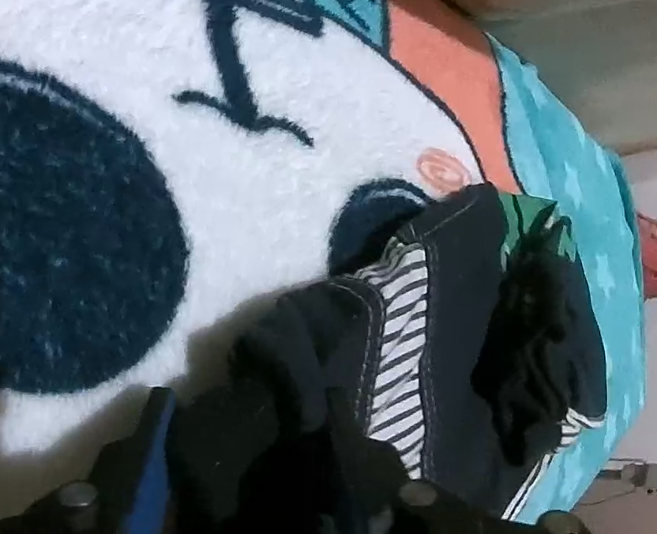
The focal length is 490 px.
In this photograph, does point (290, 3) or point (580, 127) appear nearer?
point (290, 3)

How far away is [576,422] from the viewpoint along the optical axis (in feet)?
0.802

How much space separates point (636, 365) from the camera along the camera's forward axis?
2.055 feet

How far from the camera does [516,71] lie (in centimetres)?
37.6

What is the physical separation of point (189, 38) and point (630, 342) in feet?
2.260

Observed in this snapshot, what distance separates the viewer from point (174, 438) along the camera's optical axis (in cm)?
10.4

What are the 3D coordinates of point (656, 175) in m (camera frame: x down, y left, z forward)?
(-0.235, -0.881, 1.055)

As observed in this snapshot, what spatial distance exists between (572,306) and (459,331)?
8.7 cm

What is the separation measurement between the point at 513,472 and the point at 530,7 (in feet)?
0.963

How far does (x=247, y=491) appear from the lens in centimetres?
11.3

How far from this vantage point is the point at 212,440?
0.355ft

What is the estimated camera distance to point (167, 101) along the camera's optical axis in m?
0.143

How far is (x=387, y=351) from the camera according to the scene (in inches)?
6.43

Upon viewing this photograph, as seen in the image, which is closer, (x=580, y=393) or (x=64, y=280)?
(x=64, y=280)

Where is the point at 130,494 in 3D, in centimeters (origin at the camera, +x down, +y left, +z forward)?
(4.0, 3.3, 7.2)

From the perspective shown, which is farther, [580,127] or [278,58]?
[580,127]

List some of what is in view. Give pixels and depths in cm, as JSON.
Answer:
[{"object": "plush cartoon blanket", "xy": [61, 4], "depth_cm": 12.0}]

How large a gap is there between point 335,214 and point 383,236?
0.029 meters
